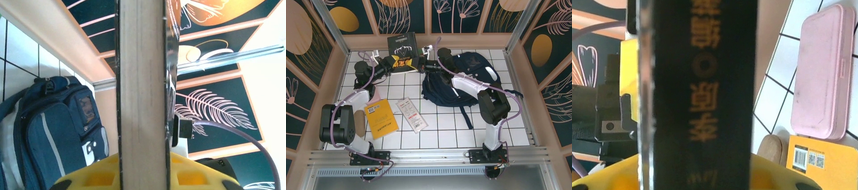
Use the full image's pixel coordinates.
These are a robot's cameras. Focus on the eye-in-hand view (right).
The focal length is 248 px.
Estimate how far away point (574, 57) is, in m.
0.585
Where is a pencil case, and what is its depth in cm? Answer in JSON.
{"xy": [822, 77], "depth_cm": 36.6}
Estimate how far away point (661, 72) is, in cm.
4.4
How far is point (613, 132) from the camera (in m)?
0.189
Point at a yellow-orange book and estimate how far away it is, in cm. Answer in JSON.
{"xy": [826, 167], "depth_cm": 33.5}
